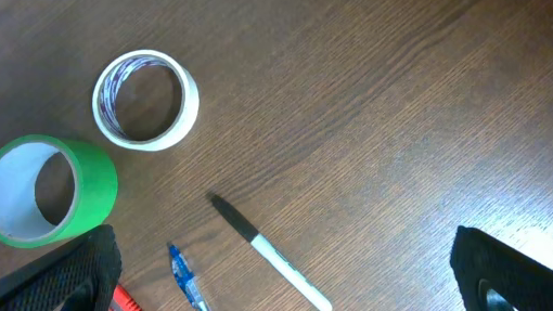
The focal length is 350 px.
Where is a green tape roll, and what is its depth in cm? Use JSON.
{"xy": [15, 222], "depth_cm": 29.2}
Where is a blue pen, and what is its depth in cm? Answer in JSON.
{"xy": [184, 276], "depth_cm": 30.0}
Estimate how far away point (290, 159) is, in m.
0.315
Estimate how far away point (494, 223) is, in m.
0.293
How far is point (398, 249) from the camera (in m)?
0.296
